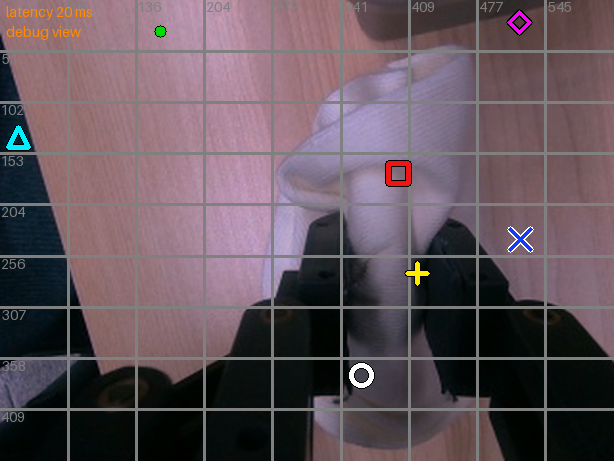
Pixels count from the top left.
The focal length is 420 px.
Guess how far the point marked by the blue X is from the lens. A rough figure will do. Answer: Maybe 19 cm.
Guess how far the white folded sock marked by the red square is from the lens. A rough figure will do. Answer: It's about 9 cm away.
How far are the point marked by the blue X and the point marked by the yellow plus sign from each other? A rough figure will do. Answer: About 12 cm, straight-line.
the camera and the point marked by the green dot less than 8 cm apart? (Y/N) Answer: N
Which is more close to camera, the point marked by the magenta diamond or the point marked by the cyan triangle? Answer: The point marked by the magenta diamond is in front.
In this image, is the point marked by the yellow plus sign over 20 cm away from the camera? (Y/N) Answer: N
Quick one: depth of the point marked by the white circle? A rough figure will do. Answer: About 10 cm from the camera.
